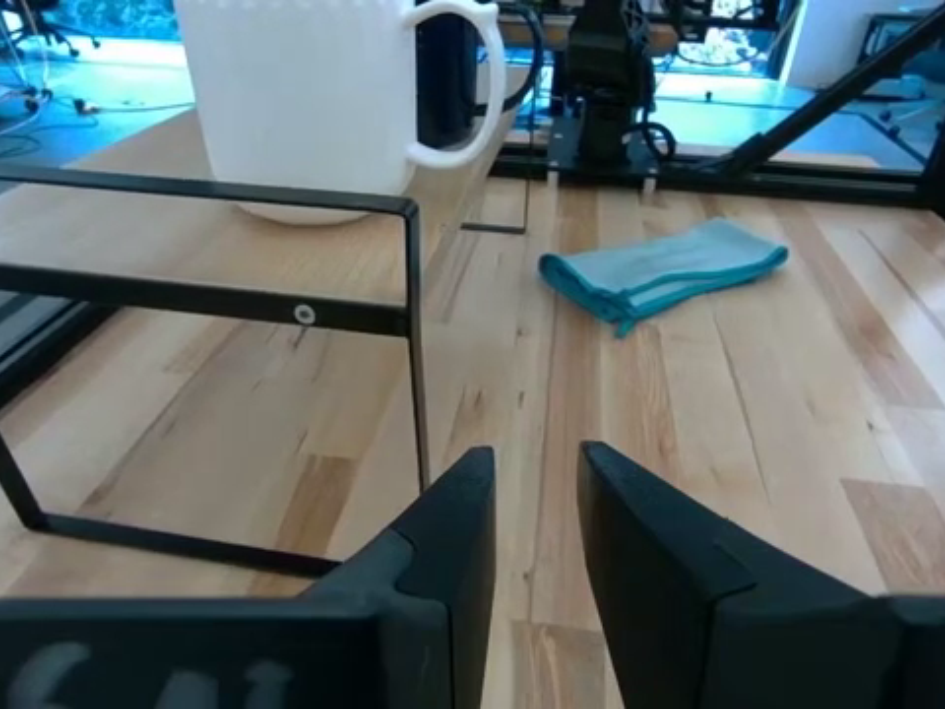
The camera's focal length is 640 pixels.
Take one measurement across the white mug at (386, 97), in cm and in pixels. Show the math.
Actual size ≈ 11.9 cm
Edges: (195, 97), (503, 97)
Apparent size = 503 − 195 = 308 px
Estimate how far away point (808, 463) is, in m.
0.365
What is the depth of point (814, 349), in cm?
46.5
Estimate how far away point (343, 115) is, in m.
0.228
